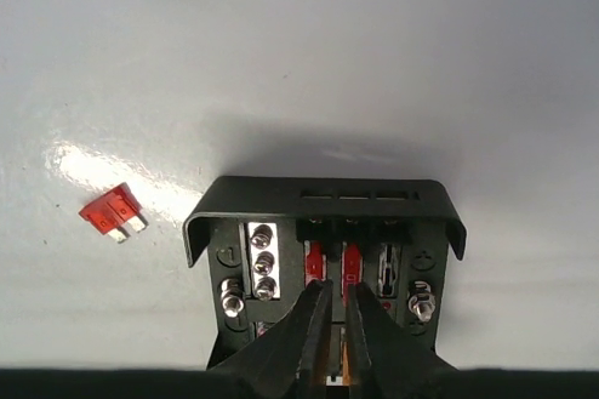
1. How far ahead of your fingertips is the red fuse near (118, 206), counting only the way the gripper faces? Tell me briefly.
Roughly 3.9 cm.
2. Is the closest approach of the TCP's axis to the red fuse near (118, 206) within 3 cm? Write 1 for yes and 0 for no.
0
